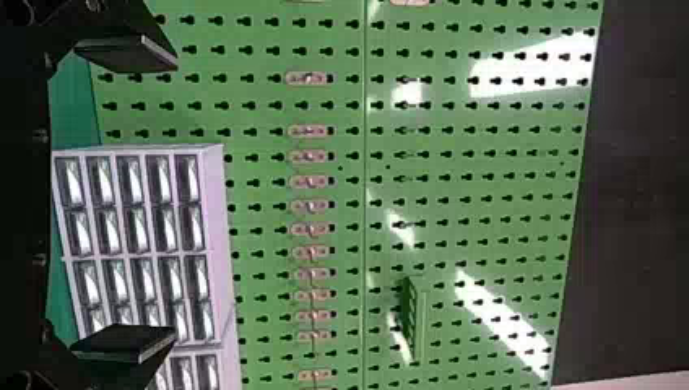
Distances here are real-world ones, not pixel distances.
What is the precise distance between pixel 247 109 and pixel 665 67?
3.175 feet

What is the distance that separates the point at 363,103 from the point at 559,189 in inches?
19.27

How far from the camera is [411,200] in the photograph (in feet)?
2.45

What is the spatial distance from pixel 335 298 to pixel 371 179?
271 millimetres

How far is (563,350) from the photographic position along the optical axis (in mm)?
977

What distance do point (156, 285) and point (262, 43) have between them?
459 mm

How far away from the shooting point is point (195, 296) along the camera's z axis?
0.57 meters

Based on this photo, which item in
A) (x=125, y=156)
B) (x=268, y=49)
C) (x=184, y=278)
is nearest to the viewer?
(x=125, y=156)

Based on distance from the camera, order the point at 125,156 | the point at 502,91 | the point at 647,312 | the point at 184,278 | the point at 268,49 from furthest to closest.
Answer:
1. the point at 647,312
2. the point at 502,91
3. the point at 268,49
4. the point at 184,278
5. the point at 125,156

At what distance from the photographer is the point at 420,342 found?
2.418 ft

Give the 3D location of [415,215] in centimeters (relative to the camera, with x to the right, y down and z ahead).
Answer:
(15.4, 3.8, 75.4)

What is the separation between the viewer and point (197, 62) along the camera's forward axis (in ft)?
2.10

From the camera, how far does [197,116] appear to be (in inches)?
25.89

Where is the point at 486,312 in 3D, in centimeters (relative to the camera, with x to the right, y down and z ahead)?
(33.9, 27.4, 82.8)

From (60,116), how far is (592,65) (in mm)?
996

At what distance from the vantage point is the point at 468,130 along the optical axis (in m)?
0.75

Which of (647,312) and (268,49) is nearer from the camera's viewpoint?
(268,49)

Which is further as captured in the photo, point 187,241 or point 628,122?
point 628,122

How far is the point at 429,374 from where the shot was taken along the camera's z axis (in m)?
0.84

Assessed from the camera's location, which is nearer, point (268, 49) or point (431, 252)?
point (268, 49)

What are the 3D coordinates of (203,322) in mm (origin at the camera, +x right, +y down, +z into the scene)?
(-234, 210, 585)

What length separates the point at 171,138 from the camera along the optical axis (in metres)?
0.66

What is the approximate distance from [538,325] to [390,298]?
1.282 ft
